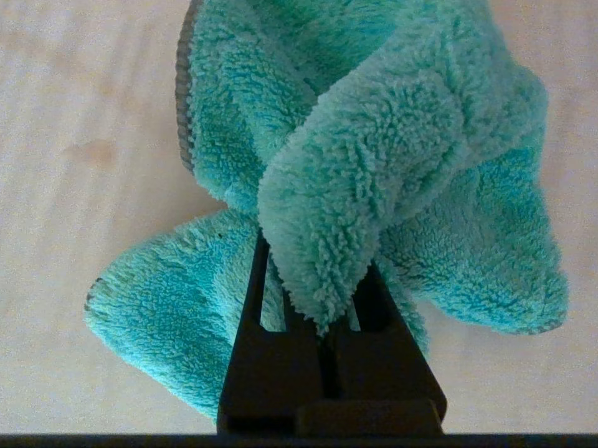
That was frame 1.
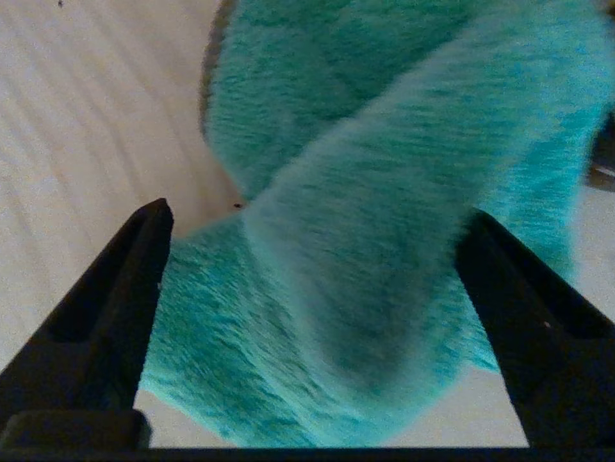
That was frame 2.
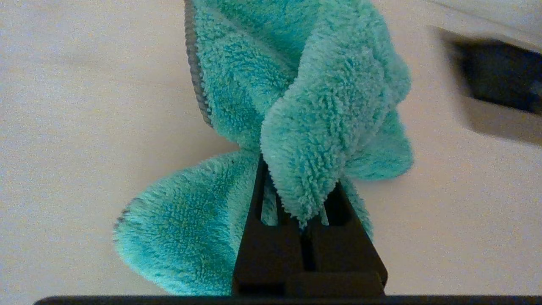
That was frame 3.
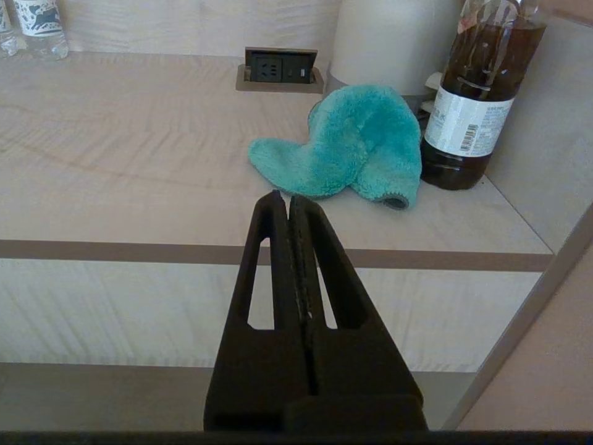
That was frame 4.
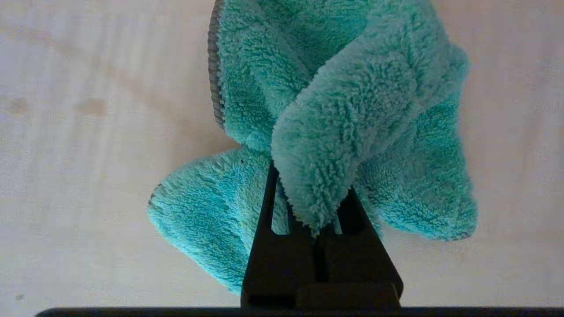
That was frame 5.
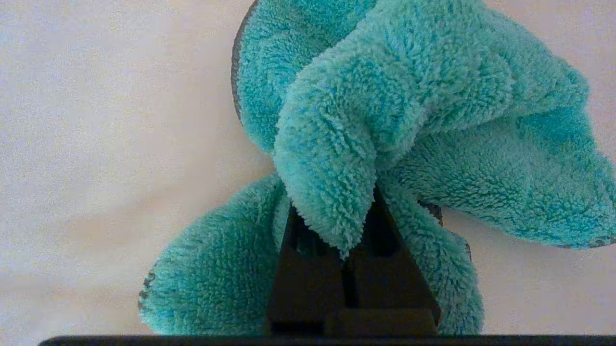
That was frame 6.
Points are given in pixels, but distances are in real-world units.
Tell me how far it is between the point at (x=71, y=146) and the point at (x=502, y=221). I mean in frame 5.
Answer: 0.265 metres
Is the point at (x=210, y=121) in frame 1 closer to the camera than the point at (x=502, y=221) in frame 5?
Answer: Yes
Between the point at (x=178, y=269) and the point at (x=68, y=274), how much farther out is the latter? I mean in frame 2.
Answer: 0.025 metres
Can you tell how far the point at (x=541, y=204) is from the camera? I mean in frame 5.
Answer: 0.168 metres
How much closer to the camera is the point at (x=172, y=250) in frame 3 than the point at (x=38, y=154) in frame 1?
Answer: 0.035 metres
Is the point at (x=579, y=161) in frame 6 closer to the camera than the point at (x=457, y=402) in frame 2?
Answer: Yes
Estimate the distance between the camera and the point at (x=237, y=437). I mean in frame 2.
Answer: 0.124 metres
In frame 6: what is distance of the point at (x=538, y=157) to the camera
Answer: 0.119 metres
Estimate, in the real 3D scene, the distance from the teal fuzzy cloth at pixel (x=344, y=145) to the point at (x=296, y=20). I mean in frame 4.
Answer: 0.401 metres
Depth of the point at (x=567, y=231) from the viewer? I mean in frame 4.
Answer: 0.299 metres
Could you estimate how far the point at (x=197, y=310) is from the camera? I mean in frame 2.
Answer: 0.124 metres
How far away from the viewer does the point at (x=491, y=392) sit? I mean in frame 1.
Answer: 0.159 metres
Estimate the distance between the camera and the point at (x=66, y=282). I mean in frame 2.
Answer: 0.150 metres
